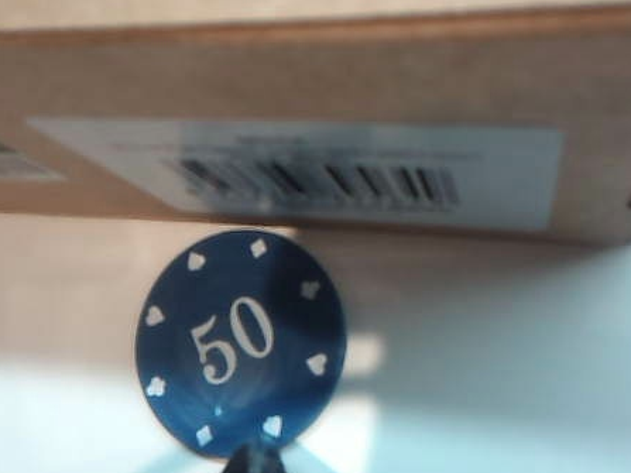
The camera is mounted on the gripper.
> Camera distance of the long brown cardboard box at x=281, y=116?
Estimated at 6.3 centimetres.
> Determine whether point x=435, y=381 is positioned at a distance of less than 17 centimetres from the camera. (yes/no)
yes
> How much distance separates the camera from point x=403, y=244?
Close to 10.9 centimetres.
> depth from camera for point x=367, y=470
Around 10.3 centimetres.
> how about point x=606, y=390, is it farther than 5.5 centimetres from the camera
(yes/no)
yes
